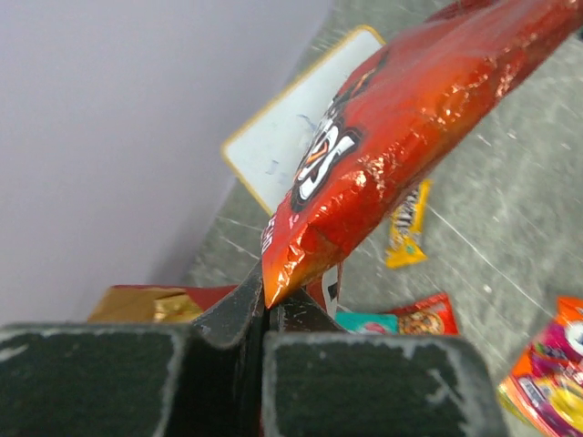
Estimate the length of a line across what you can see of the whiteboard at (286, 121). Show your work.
Actual size ≈ 26.3 cm
Opposite edges: (244, 184), (341, 41)
Size in the image = √((341 - 244)² + (184 - 41)²) = 173 px
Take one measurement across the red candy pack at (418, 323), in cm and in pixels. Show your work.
Actual size ≈ 7.5 cm
Opposite edges: (398, 330), (452, 312)
Size in the image = √((452 - 398)² + (330 - 312)²) = 57 px
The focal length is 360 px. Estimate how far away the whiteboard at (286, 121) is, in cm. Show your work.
Distance = focal length · actual size / size in the image = 360 · 26.3 / 173 = 54.7 cm
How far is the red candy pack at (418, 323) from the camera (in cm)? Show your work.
Distance = focal length · actual size / size in the image = 360 · 7.5 / 57 = 47.4 cm
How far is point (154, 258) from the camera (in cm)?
64.3
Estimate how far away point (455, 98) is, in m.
0.08
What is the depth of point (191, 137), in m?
0.61
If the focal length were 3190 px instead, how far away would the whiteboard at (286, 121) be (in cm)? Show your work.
Distance = focal length · actual size / size in the image = 3190 · 26.3 / 173 = 485.0 cm
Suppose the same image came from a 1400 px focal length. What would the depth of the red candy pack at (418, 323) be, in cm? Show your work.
Distance = focal length · actual size / size in the image = 1400 · 7.5 / 57 = 184.2 cm
